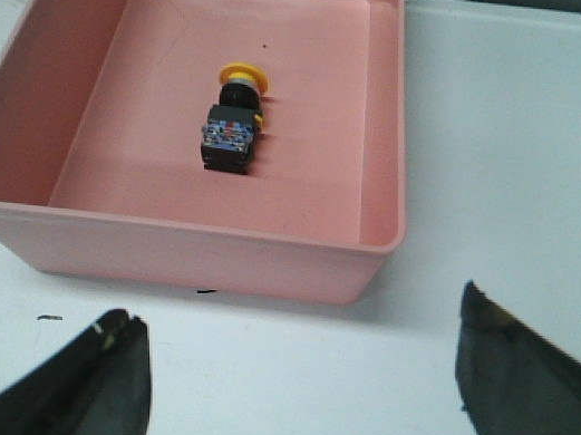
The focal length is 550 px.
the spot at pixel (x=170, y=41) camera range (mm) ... 466
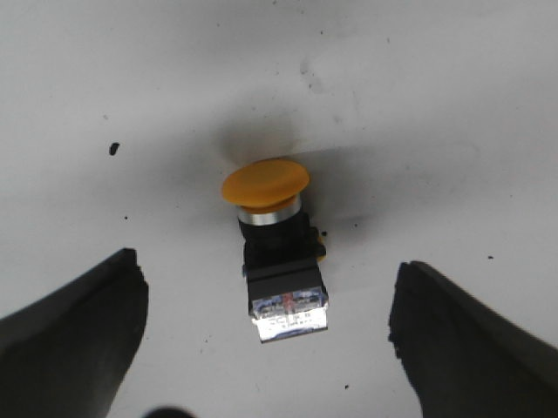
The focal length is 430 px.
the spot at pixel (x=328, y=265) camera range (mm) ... 217
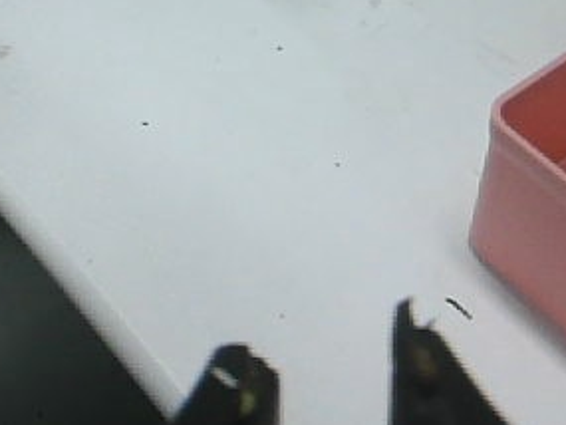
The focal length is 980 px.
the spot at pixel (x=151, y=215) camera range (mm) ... 502
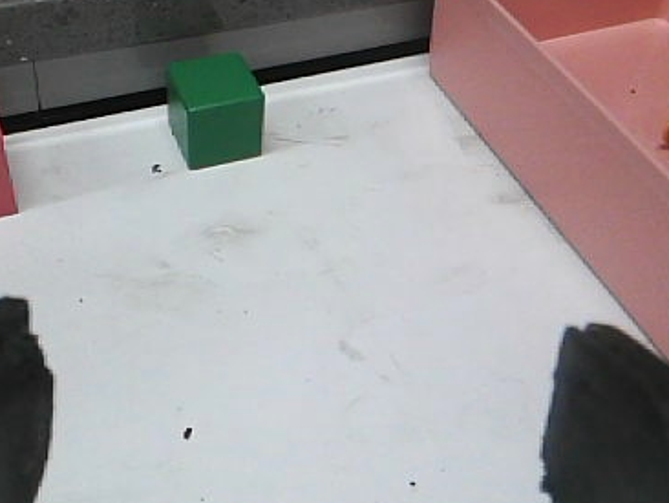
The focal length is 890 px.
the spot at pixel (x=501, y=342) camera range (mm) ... 480
